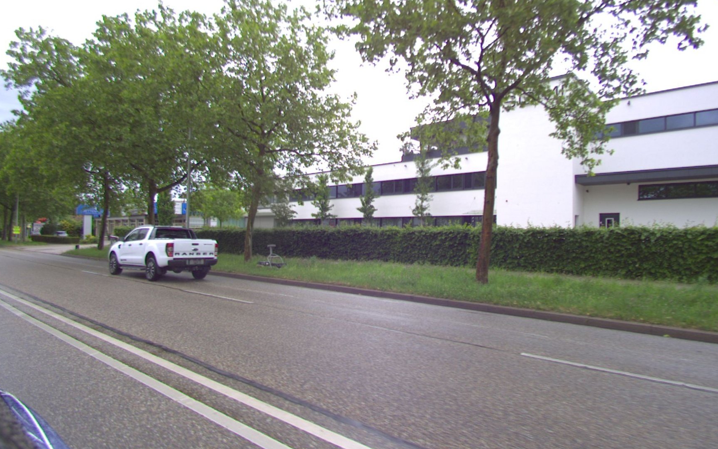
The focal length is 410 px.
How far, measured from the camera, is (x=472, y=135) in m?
14.8

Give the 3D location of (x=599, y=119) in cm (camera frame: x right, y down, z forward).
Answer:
(691, -292, 1175)

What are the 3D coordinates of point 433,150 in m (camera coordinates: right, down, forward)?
(6.38, -6.21, 35.42)

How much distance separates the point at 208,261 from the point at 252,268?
13.0 feet

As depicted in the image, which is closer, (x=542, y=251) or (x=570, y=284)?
(x=570, y=284)

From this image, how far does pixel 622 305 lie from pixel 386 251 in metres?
11.4

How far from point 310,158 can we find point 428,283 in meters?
13.1

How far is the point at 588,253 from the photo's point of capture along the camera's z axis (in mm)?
13521

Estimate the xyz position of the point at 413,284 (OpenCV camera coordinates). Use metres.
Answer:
(1.52, 1.60, 11.42)

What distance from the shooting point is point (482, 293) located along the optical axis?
9.95 m

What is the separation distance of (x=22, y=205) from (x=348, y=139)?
49875 mm

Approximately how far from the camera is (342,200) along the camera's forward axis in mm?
41865

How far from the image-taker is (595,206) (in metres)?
26.3

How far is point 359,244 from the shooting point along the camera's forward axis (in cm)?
2002

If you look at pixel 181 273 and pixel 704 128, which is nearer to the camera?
pixel 181 273

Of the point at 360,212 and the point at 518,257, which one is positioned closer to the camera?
the point at 518,257

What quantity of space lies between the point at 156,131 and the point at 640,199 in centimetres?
2762

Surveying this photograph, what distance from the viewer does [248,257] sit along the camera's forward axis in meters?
18.4

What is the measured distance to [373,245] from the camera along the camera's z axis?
19.4 m

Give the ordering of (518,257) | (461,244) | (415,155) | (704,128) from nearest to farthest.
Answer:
(518,257) < (461,244) < (704,128) < (415,155)

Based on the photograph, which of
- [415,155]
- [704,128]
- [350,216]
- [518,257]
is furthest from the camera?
[350,216]

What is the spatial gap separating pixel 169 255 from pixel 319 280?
15.4ft

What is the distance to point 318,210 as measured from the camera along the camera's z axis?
44400 millimetres
